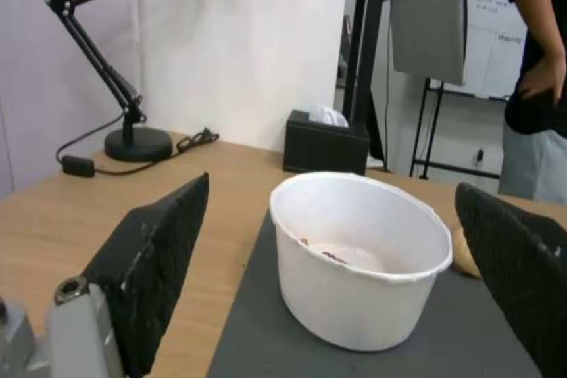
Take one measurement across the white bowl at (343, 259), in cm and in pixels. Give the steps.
Actual size ≈ 21.2 cm
Edge pixels: (305, 326), (386, 185)
Size in the image = √((386 − 305)² + (326 − 185)²) = 163 px
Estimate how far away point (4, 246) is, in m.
0.415
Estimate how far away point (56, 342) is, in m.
0.066
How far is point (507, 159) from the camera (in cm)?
123.5
